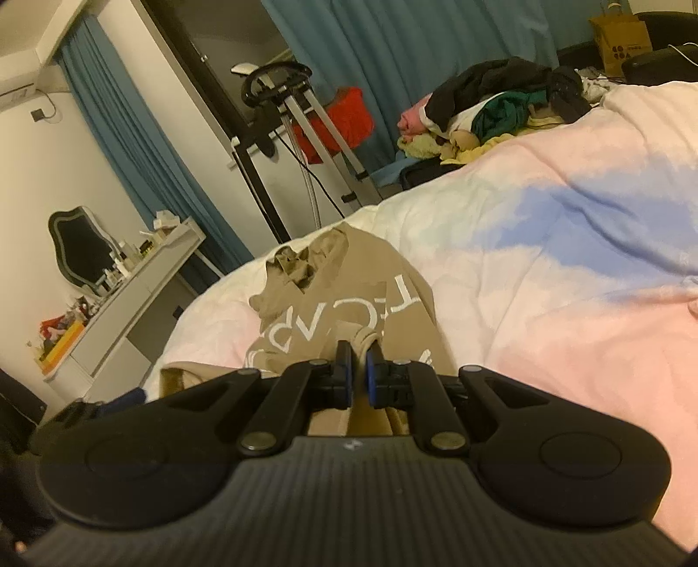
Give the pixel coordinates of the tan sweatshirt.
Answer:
[332,301]

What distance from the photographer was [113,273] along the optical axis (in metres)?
1.374

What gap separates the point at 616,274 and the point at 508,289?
110 millimetres

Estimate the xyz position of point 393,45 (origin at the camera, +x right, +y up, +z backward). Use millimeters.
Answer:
(172, 1007, -1172)

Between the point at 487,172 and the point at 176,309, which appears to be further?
the point at 176,309

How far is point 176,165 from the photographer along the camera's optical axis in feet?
5.429

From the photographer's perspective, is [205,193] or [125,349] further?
[205,193]

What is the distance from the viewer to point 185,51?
1434mm

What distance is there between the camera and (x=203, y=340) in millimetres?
508

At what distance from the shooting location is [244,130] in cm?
169.8

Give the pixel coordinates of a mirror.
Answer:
(81, 247)

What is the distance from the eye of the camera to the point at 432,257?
0.391 m

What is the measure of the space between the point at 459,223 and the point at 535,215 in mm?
103

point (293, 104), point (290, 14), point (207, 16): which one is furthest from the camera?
point (207, 16)

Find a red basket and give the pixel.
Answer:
(314,118)

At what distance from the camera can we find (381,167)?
1.409 meters

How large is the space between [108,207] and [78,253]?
53.1 cm

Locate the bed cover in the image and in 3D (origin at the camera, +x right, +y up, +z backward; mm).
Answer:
(567, 271), at (198, 2, -255)

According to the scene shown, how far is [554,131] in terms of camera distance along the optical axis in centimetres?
42.5

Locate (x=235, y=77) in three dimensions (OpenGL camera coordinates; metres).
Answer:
(-0.694, 1.141, -1.550)

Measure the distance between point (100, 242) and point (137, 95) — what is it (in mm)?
936
